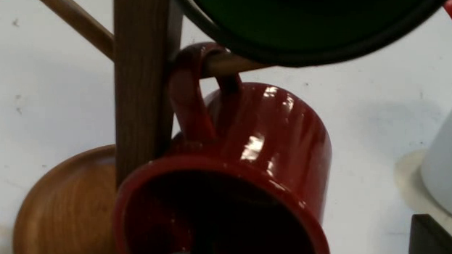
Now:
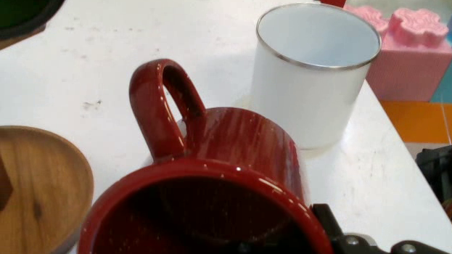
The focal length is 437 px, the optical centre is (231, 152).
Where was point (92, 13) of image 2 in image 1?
hidden
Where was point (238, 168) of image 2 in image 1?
moved
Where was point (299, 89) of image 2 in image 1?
out of view
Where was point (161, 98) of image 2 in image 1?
moved
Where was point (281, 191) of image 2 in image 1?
moved
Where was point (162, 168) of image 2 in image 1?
moved
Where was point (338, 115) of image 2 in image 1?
out of view
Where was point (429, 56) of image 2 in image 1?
out of view
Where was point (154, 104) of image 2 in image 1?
moved
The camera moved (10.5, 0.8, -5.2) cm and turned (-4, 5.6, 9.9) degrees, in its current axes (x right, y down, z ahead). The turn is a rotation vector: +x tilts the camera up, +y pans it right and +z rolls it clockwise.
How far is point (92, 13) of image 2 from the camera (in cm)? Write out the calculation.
In image 1: hidden, so can't triangulate
Depth ≈ 56.5 cm
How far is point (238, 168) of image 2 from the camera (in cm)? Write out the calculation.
In image 1: it moved, so can't triangulate
Depth ≈ 12.8 cm
